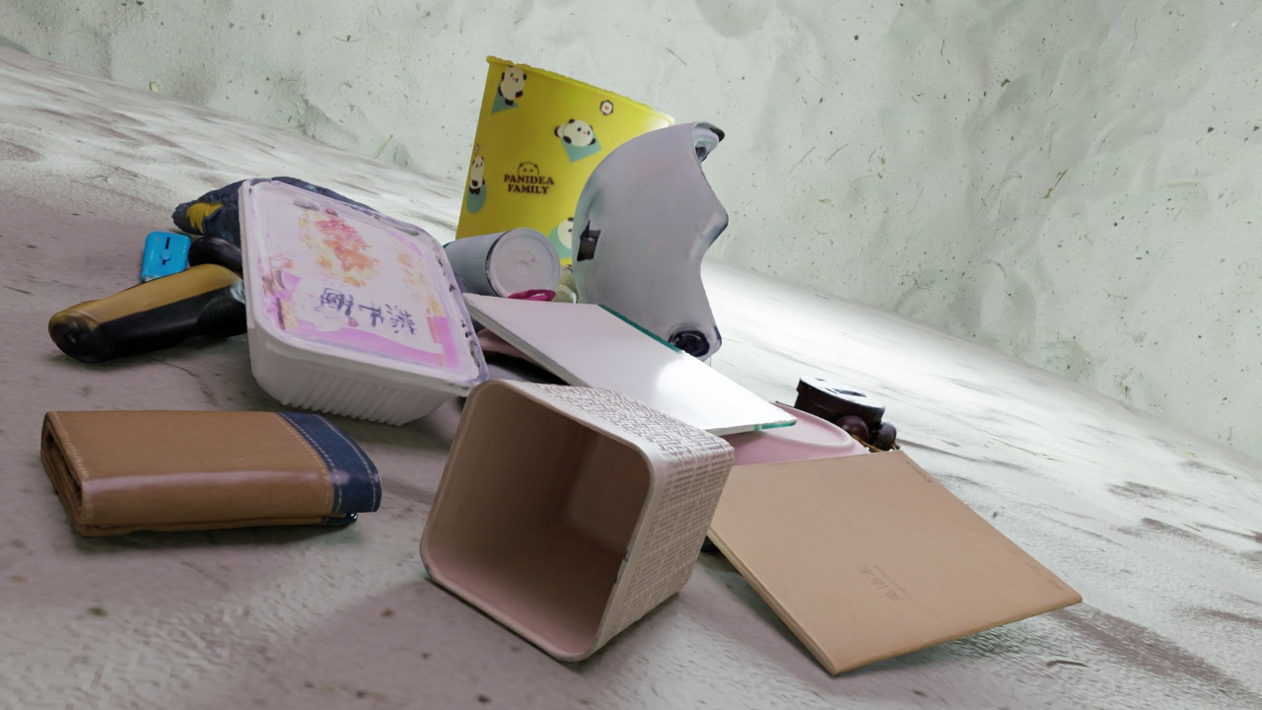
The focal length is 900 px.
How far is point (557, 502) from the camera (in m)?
0.356
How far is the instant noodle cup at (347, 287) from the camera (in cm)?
54.8
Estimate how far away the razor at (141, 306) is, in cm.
54.2
